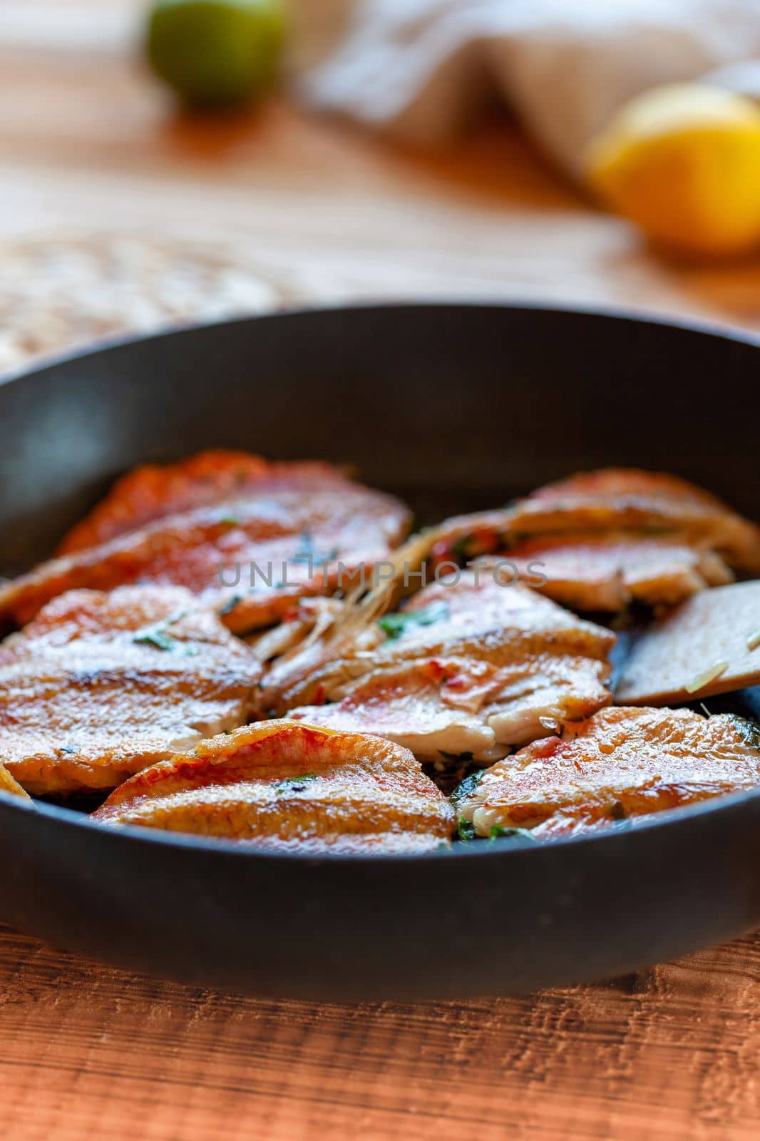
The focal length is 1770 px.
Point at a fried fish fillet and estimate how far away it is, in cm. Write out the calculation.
Pixel: (291, 792)
Endpoints: (117, 789), (445, 799)
Apparent size = √((445 - 117)² + (799 - 789)²) = 328 px
Physical size ≈ 8.9 cm
Depth = focal length · physical size / apparent size = 1770 · 8.9 / 328 = 48.0 cm
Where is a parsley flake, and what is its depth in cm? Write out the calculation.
Pixel: (413, 619)
Endpoints: (380, 627), (448, 610)
Apparent size = √((448 - 380)² + (627 - 610)²) = 70 px
Physical size ≈ 2.2 cm
Depth = focal length · physical size / apparent size = 1770 · 2.2 / 70 = 55.6 cm
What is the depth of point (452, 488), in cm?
68.5
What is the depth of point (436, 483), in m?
0.687
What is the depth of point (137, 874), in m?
0.429
